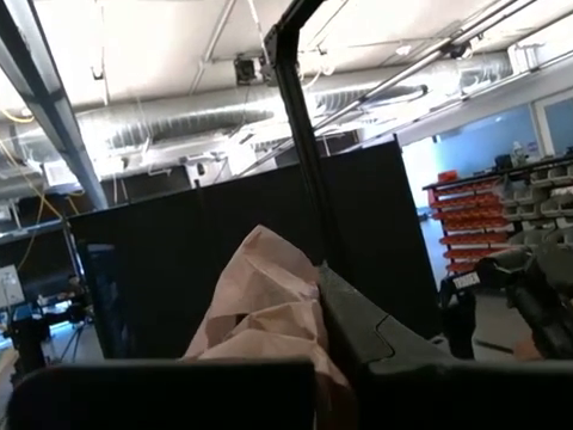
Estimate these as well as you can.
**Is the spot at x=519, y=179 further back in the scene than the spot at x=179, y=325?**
yes

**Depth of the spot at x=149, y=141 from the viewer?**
4.51 m

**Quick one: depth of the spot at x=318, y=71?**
4.59 m

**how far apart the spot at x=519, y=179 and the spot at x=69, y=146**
3.58 m

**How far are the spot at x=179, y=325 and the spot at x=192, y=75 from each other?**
2.70 m

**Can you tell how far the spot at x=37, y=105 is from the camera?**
2.02 m

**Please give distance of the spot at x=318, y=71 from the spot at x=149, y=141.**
2.14 m

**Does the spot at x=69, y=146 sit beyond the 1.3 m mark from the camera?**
yes

